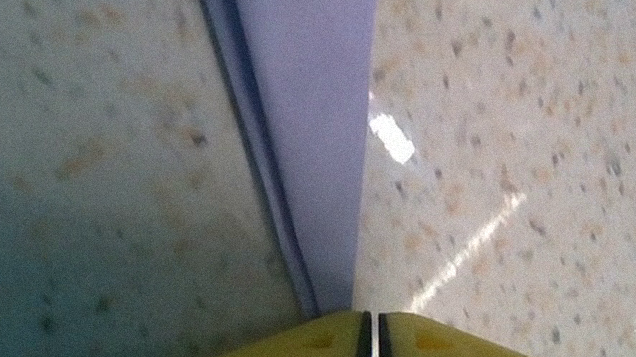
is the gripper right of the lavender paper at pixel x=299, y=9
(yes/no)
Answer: Yes
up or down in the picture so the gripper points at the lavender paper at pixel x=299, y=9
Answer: up
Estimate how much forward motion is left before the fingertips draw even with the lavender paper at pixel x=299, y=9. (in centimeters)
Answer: 1.1
